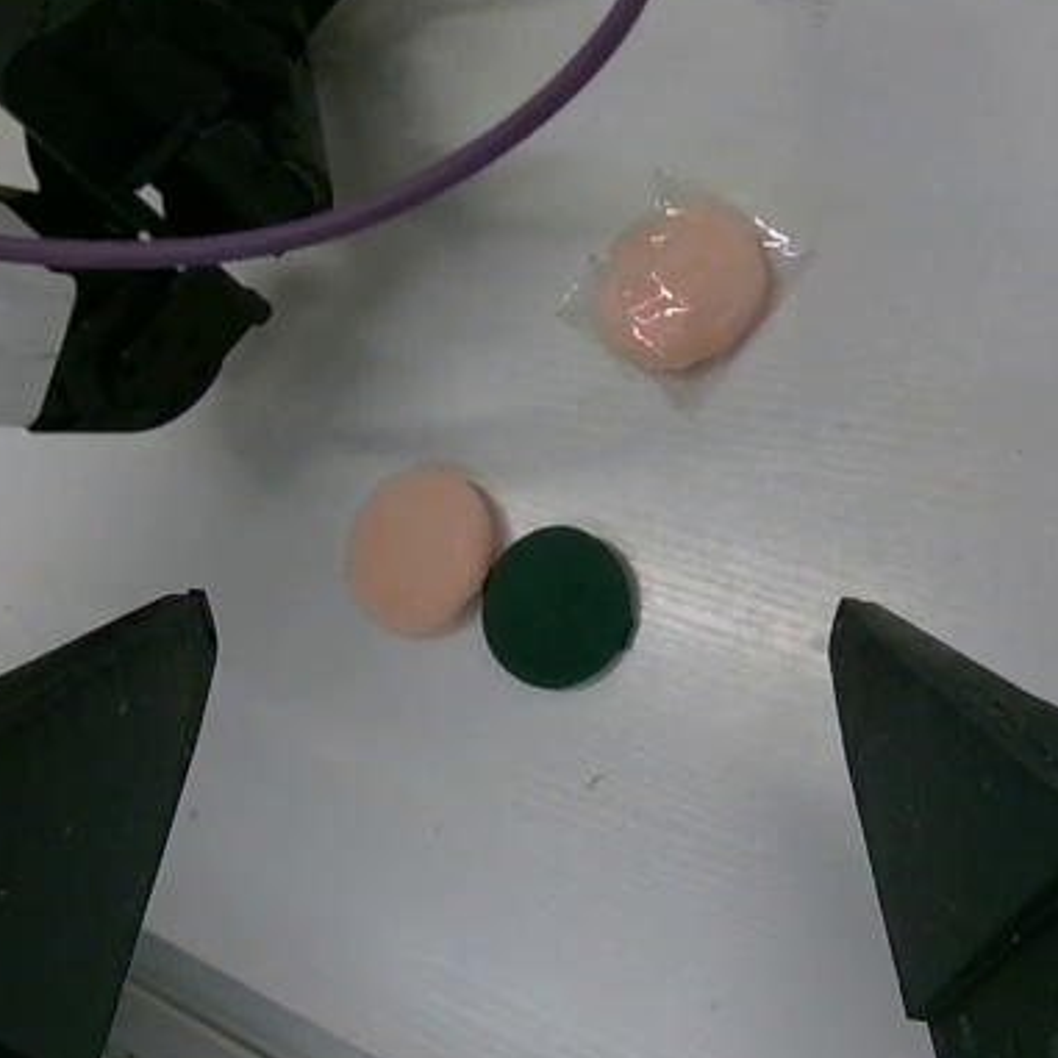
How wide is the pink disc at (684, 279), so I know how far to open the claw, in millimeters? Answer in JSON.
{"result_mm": 58}
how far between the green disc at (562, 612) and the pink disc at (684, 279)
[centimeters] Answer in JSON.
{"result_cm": 11.6}
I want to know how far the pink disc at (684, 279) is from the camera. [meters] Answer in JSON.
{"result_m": 0.359}
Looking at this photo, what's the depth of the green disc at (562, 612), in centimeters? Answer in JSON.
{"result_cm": 35.1}
